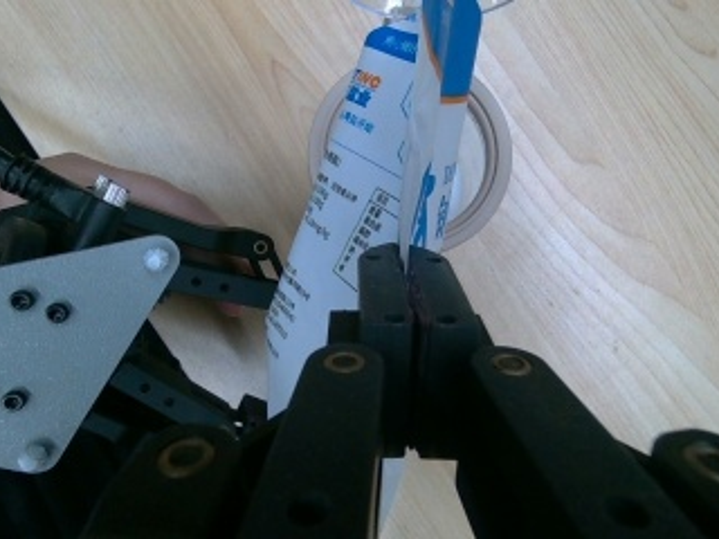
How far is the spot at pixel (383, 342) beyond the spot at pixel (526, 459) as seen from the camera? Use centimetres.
2.5 centimetres
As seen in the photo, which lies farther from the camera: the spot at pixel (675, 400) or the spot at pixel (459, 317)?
the spot at pixel (675, 400)
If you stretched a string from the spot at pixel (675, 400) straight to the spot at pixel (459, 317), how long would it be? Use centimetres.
27.6 centimetres
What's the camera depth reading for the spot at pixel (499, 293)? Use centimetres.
28.2 centimetres
